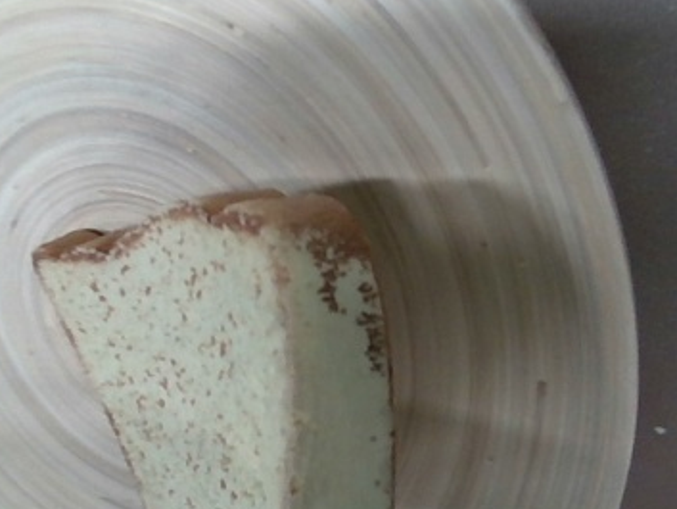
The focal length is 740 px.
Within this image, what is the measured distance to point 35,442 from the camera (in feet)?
0.876

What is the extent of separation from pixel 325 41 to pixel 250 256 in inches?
2.64

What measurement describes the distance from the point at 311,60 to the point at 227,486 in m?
0.101

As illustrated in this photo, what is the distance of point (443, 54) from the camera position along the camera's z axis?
0.157 metres

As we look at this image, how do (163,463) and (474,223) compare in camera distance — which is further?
(163,463)

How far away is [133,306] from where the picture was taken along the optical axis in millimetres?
180

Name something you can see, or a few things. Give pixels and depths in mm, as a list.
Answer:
- toast (238, 417): 149 mm

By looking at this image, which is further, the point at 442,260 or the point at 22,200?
the point at 22,200

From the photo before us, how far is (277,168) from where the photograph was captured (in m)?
0.198

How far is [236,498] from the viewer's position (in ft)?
0.546

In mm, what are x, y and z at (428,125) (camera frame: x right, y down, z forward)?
(20, -28, 168)

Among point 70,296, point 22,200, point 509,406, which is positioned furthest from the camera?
point 22,200

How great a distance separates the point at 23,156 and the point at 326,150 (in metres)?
0.100

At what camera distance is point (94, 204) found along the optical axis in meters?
0.228

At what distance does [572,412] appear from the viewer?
0.167 meters

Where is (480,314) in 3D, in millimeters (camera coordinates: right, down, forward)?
(34, 14, 177)

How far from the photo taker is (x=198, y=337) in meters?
0.157

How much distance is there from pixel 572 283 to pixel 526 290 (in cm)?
1.2
